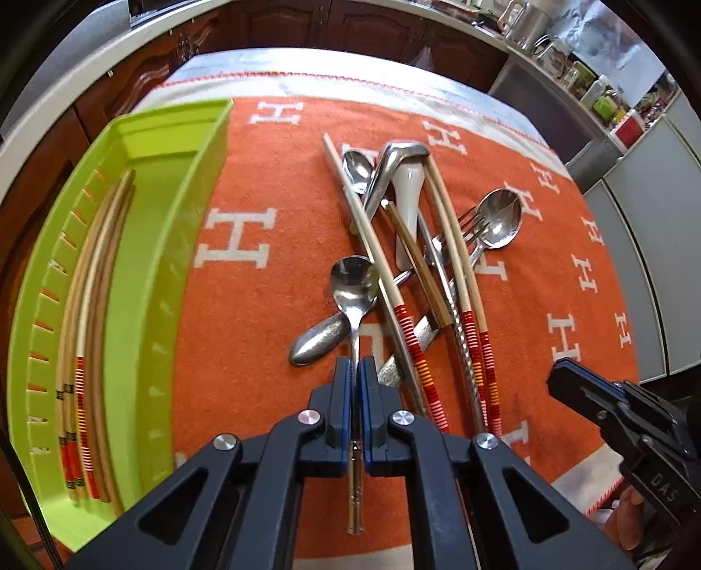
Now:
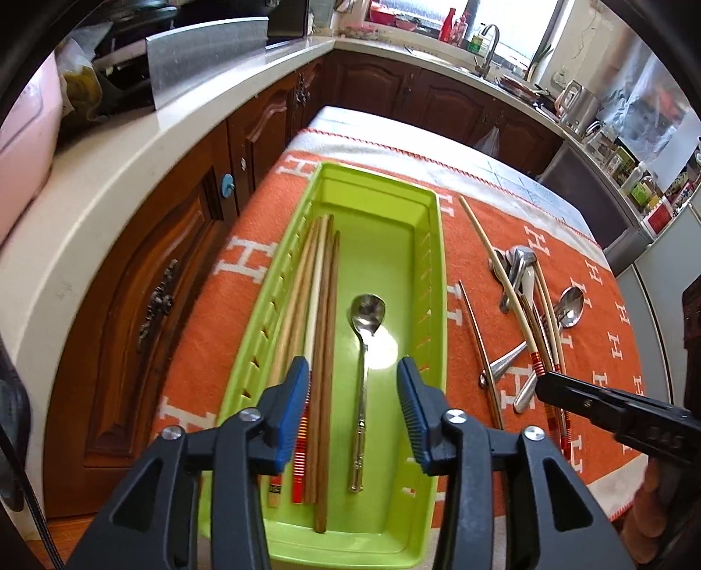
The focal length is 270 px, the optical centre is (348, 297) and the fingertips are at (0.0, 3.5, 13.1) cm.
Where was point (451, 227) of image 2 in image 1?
[286, 137]
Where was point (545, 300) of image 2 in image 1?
[443, 209]
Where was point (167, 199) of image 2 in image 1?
[20, 213]
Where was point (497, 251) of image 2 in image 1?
[350, 149]
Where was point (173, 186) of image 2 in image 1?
[23, 199]
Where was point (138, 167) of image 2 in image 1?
out of view
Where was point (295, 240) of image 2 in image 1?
[68, 217]
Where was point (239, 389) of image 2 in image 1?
[21, 384]
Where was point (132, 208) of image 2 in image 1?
out of view
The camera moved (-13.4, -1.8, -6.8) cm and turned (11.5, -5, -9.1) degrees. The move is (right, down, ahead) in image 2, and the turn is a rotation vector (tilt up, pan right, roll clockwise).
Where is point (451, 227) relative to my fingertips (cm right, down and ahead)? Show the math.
Same point in image 1: (286, 137)
Lens distortion: too large to triangulate
Depth: about 29.1 cm
Right of the camera: about 11.9 cm
Down from the camera: about -8.2 cm
From the fingertips = (right, down, depth) - fingertips = (11.9, -8.2, 29.1) - (0.0, 3.5, 13.1) = (11.9, -11.7, 16.0) cm
Between the fingers? no
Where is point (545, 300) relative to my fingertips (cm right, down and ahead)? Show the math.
Same point in image 1: (443, 209)
Lens distortion: too large to triangulate
Depth: about 24.7 cm
Right of the camera: about 22.4 cm
Down from the camera: about 0.3 cm
From the fingertips = (right, down, depth) - fingertips = (22.4, 0.3, 24.7) - (0.0, 3.5, 13.1) = (22.4, -3.2, 11.6) cm
Between the fingers? no
